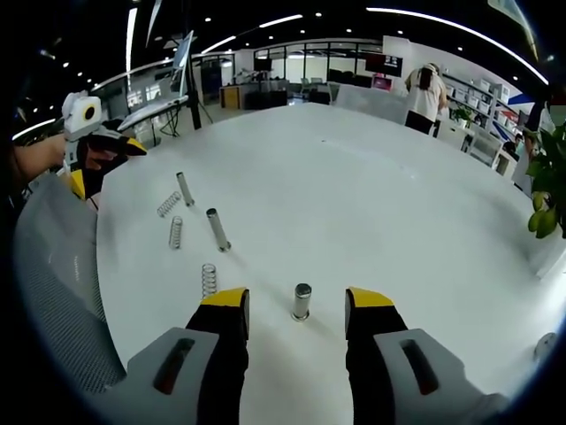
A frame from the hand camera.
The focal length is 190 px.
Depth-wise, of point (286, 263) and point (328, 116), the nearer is point (286, 263).
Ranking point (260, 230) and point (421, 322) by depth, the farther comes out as point (260, 230).
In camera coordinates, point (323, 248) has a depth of 216 mm.
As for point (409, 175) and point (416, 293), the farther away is point (409, 175).
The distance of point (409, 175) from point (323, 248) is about 298 mm.
